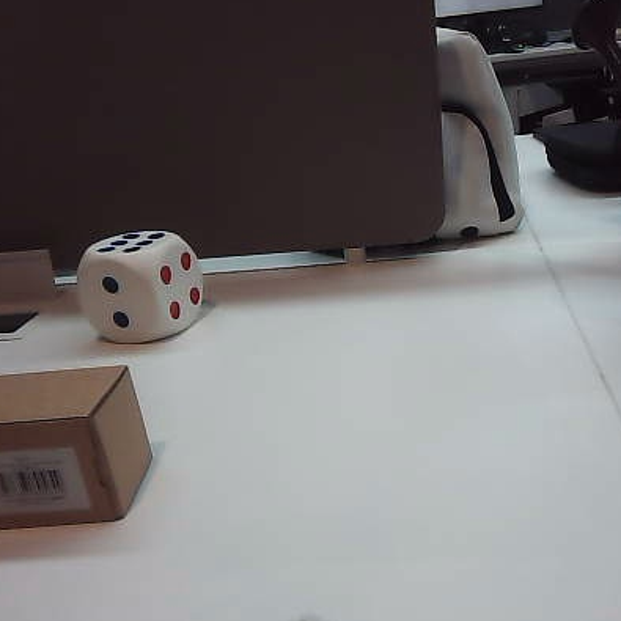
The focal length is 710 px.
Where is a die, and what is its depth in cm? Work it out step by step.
Position in the image: (137, 277)
Endpoints: (80, 298), (200, 274)
Size in the image = √((200 − 80)² + (298 − 274)²) = 122 px
True size ≈ 10.6 cm
Distance from the camera = focal length × true size / size in the image = 710 × 10.6 / 122 = 61.7 cm
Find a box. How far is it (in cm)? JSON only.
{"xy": [46, 448], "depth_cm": 38.5}
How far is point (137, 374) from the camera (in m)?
0.578
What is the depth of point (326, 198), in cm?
74.6
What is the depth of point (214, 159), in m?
0.733
